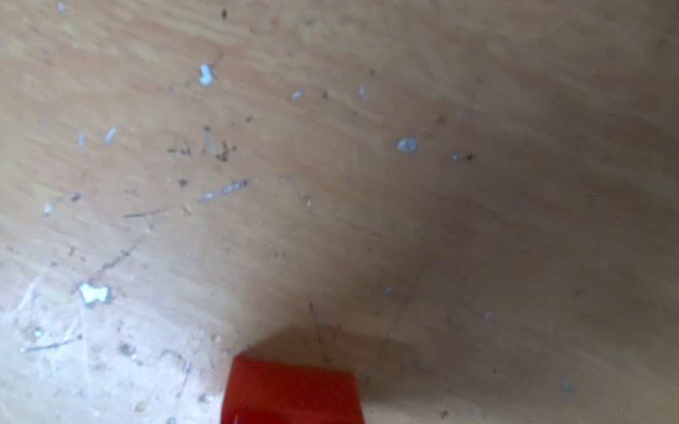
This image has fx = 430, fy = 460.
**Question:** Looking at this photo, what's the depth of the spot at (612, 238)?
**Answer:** around 11.0 cm

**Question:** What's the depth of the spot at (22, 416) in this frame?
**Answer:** around 10.0 cm

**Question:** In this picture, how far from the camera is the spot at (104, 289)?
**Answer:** around 9.7 cm

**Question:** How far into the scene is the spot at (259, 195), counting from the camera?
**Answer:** around 9.8 cm

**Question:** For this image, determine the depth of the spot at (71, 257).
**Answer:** around 9.4 cm

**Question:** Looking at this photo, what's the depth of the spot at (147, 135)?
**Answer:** around 9.2 cm

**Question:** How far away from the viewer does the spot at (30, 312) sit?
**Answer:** around 9.5 cm

